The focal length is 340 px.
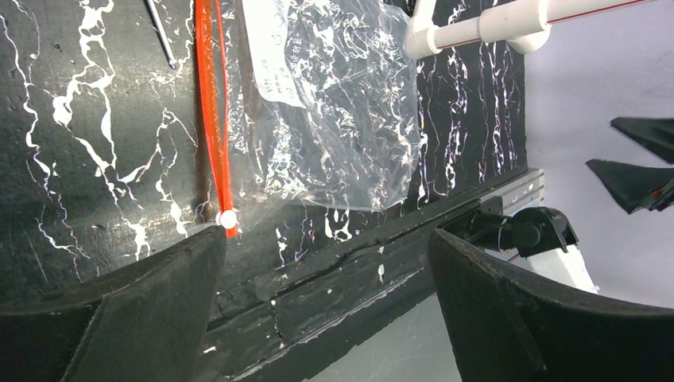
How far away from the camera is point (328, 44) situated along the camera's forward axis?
385 mm

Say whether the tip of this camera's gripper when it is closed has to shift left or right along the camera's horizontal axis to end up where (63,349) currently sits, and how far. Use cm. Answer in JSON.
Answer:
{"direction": "left", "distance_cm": 4.5}

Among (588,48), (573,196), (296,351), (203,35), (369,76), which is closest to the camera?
(203,35)

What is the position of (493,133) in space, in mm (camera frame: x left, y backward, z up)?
(-297, -626, 112)

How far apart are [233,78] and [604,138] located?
0.702 metres

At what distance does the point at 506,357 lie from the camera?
0.277 feet

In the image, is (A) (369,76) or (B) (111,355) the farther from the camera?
(A) (369,76)

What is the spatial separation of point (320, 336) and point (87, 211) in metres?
0.284

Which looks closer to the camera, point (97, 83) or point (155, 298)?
point (155, 298)

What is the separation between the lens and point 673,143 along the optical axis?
36.5cm

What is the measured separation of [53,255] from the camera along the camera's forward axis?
253 mm

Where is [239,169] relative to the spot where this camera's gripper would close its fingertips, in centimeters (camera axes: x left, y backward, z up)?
(8.7, -18.6, 4.2)

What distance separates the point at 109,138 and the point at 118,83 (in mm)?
44

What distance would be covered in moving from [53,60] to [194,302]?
23.6 cm

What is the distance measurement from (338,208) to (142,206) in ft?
0.696

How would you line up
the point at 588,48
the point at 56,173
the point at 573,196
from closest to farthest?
the point at 56,173 → the point at 588,48 → the point at 573,196

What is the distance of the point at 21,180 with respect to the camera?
0.238 m

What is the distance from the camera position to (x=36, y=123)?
0.785 feet

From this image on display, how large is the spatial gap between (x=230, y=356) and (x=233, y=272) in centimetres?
8.9

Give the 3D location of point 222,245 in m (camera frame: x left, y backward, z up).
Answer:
(0.048, -0.152, -0.023)

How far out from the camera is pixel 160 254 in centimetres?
10.8

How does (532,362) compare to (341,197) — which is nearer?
(532,362)

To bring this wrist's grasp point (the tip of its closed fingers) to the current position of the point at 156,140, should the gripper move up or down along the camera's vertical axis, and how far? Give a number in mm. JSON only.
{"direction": "up", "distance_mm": 63}

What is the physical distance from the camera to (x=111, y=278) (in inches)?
3.52

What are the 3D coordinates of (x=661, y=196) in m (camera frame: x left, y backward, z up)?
(-0.389, -0.399, -0.002)

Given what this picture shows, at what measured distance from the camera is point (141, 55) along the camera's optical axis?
0.275 meters

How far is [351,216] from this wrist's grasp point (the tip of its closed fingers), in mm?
285
